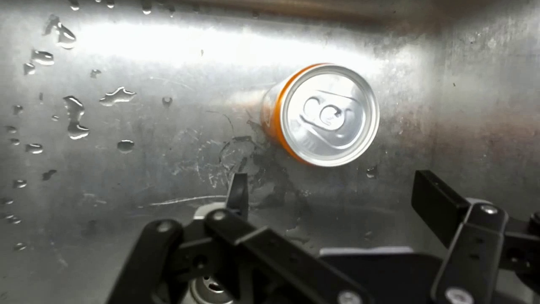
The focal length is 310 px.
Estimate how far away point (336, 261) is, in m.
0.089
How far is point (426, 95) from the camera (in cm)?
25.3
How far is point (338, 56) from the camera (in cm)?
25.3
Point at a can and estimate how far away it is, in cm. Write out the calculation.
Pixel: (319, 111)
Endpoints: (295, 73), (350, 161)
Apparent span = √((350 - 295)² + (161 - 73)²) = 104 px
True span ≈ 5.4 cm
Depth = focal length · true span / apparent span = 310 · 5.4 / 104 = 16.1 cm
